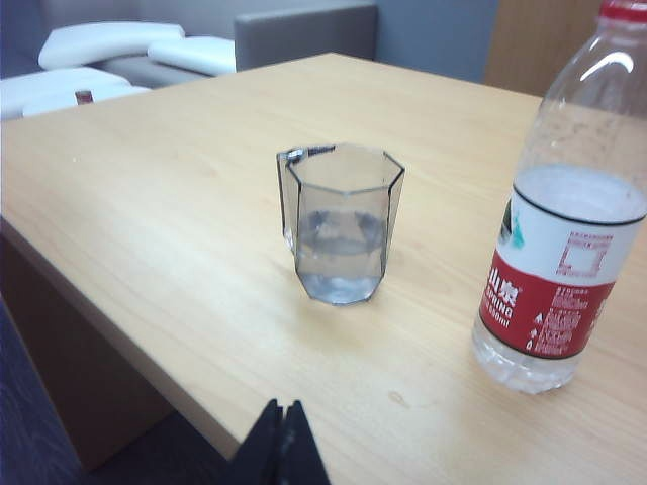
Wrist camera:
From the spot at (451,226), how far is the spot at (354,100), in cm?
41.1 centimeters
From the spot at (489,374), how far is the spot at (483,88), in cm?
69.8 centimeters
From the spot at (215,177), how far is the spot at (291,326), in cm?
26.1 centimeters
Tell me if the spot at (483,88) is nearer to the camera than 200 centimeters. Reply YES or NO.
YES
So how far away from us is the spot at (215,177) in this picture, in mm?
526 millimeters
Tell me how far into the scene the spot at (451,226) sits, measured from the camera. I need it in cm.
44.6 centimeters
